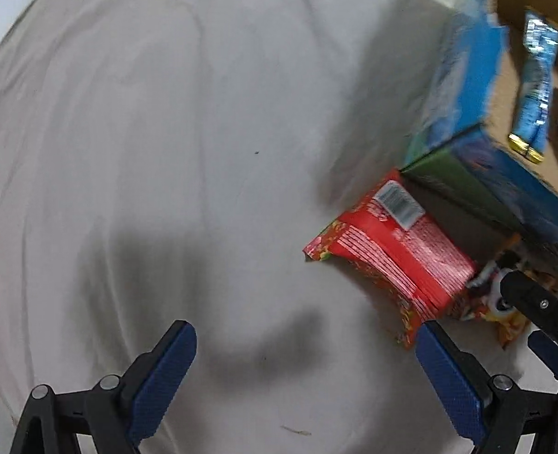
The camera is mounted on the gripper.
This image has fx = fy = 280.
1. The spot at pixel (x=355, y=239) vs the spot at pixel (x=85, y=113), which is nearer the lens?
The spot at pixel (x=355, y=239)
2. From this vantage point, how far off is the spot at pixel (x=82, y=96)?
7.4 inches
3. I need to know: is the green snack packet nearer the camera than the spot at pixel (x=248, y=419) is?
No green snack packet in this image
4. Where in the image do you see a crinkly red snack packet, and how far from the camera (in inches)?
(x=388, y=251), 5.9 inches
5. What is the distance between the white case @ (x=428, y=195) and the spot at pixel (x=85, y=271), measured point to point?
Not in view
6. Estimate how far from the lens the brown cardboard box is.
4.1 inches
